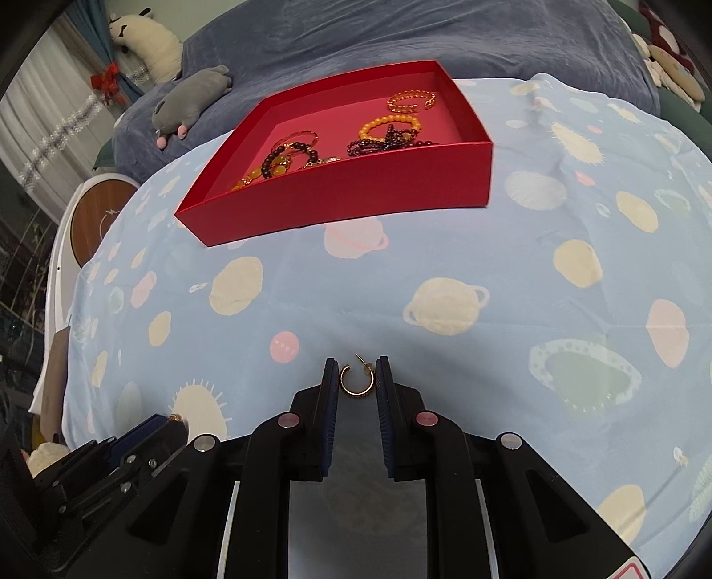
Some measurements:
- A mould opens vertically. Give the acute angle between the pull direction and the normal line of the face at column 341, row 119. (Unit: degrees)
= 2
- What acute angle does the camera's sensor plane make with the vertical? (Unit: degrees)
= 55
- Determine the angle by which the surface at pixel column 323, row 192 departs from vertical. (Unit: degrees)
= 1
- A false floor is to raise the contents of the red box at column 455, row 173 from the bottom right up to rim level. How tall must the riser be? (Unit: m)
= 0.05
